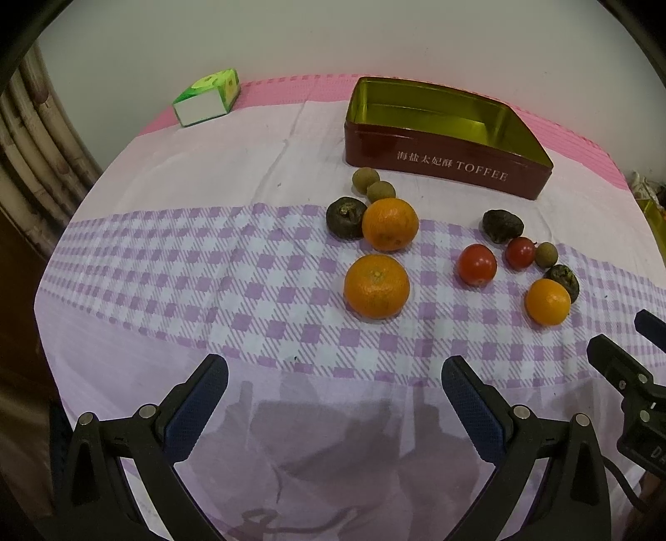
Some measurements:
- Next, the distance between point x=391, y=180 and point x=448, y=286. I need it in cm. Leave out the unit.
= 12.3
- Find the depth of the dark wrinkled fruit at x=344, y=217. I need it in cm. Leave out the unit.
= 20.1
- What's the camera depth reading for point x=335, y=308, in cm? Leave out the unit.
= 18.0
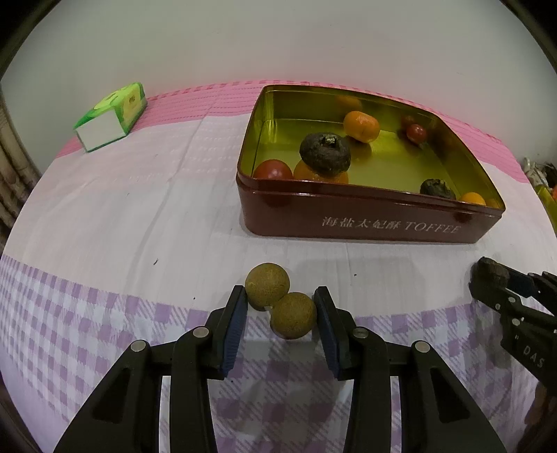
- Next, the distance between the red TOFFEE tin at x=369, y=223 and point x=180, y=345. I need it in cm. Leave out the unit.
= 12.6
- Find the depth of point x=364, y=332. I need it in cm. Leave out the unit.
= 7.6
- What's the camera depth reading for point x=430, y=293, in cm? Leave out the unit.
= 12.6
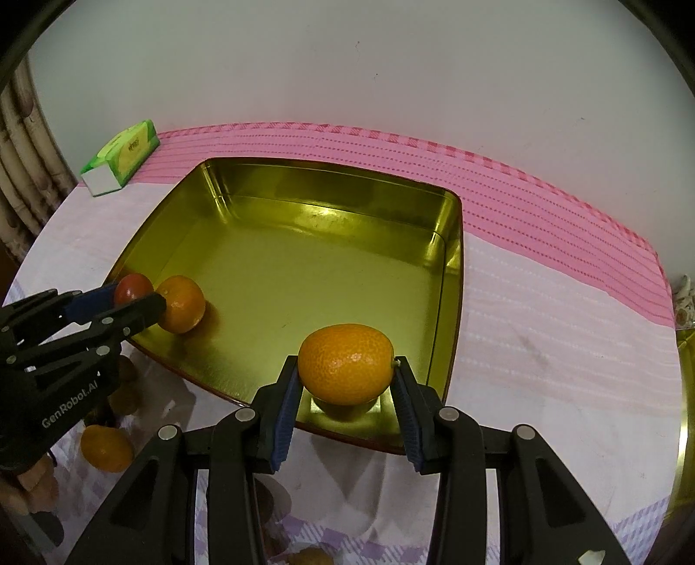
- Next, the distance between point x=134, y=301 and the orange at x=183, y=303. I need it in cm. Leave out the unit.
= 4.2
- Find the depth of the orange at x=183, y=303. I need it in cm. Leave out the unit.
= 15.5
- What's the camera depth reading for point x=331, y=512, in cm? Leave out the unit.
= 11.8
